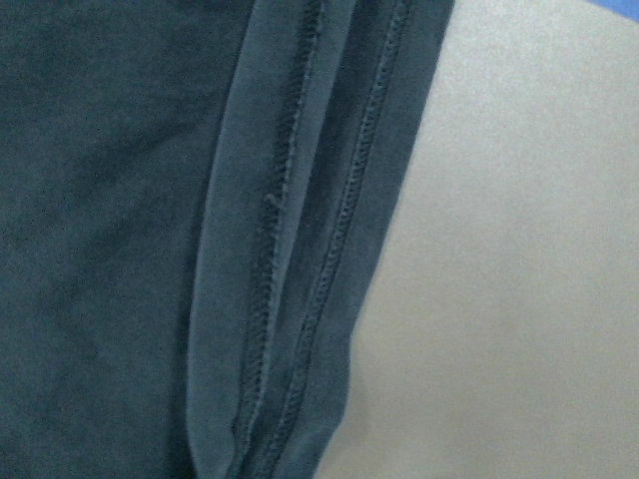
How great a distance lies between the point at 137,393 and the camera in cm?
14.6

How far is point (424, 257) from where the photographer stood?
0.527ft

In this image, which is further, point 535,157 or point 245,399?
point 535,157

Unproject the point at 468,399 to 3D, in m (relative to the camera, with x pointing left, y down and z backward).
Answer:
(-0.052, 0.057, -0.162)

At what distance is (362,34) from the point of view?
0.502 feet

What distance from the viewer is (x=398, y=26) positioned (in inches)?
6.09

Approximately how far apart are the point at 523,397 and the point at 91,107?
0.574 ft

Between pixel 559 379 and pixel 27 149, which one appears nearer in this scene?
pixel 27 149

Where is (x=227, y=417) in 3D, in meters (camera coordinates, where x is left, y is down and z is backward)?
(0.029, 0.056, -0.144)

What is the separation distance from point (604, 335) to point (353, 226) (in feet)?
0.330

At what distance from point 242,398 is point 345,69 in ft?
0.365

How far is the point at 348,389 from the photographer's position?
0.152 m

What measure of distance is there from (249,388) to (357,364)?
3.8cm

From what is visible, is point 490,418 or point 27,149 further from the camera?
point 490,418

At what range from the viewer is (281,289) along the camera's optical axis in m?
0.146

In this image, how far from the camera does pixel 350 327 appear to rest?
15.8 cm

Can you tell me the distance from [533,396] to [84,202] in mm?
166

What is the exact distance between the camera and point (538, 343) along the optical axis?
16.4 centimetres

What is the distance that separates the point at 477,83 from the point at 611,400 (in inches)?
4.90

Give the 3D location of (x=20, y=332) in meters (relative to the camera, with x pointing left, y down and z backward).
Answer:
(0.093, 0.030, -0.143)

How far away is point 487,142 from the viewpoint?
0.163 metres
